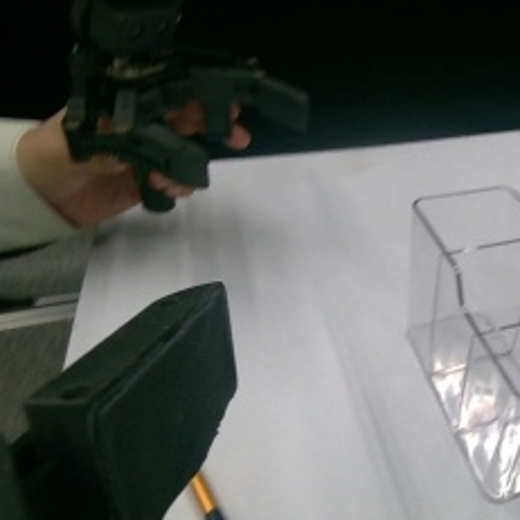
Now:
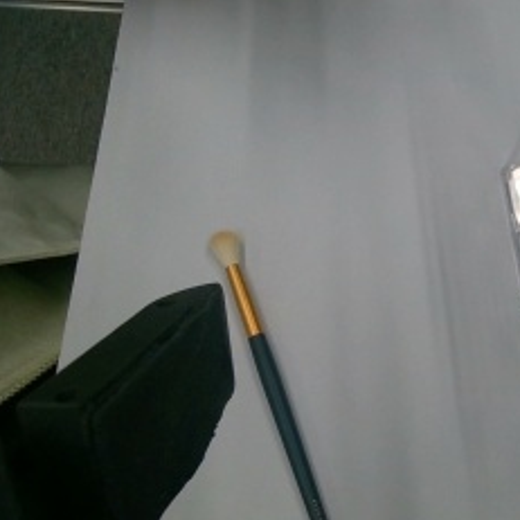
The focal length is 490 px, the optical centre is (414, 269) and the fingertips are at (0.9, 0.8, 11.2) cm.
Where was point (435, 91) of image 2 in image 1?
[340, 288]
